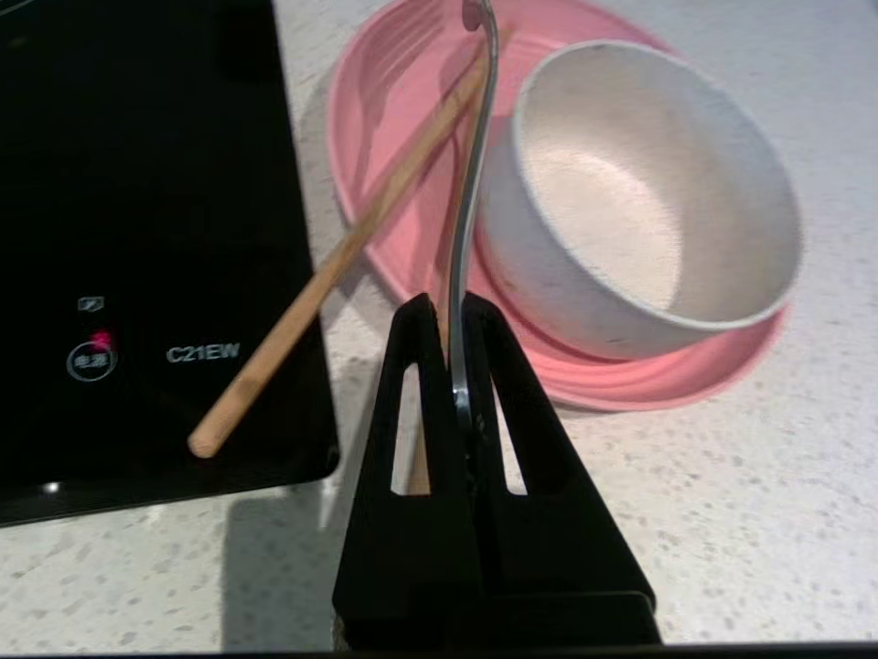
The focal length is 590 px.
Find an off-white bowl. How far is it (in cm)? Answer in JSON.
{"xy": [641, 222], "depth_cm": 24.7}
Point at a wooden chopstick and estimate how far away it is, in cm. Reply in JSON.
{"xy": [218, 424], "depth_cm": 15.1}
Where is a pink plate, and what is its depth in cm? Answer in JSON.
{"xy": [409, 53], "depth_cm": 24.7}
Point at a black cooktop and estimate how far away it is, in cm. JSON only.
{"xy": [63, 254], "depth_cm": 19.4}
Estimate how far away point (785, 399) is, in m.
0.25
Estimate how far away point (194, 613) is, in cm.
17.1
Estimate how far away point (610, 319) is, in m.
0.18
